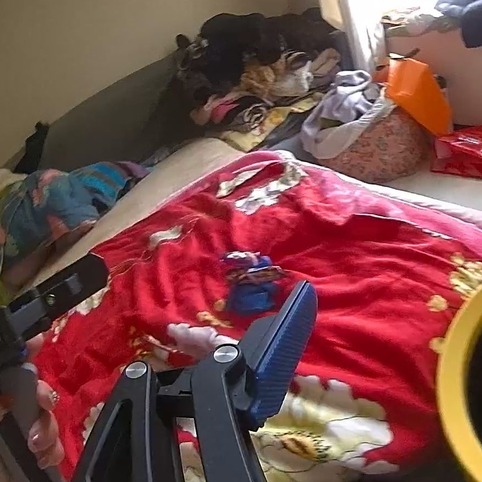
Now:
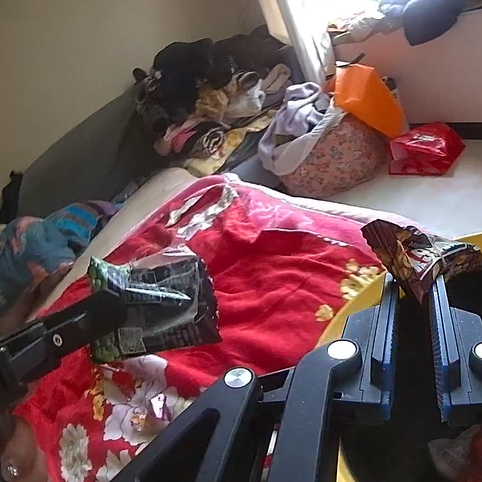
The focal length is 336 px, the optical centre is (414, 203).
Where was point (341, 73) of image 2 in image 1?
[394, 65]
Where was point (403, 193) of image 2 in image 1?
[444, 192]
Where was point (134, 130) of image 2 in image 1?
[172, 96]
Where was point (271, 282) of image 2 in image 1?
[367, 268]
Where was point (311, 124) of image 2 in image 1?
[359, 112]
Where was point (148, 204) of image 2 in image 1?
[186, 172]
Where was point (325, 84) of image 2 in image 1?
[375, 74]
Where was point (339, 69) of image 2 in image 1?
[392, 61]
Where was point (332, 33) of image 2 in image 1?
[386, 24]
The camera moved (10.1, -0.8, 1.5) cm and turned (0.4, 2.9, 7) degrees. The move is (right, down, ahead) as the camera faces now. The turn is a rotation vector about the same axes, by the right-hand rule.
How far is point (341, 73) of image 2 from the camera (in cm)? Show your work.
Match in image 1: (394, 65)
Lens distortion: too large to triangulate
Depth ≈ 147.4 cm
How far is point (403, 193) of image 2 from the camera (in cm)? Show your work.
Match in image 1: (444, 192)
Lens distortion: small
Corrected for the turn = (444, 192) rotated by (-0.4, -2.9, -7) degrees = (426, 192)
Parallax in x = 426 − 403 = 23 px
Pixels from centre = 426 − 414 = 12 px
Depth = (focal length × move right − pixels from centre × move ahead) / parallax = (336 × 10.1 − 12 × 1.5) / 23 = (3393.6 − 18) / 23 = 3375.6 / 23 = 146.8 cm
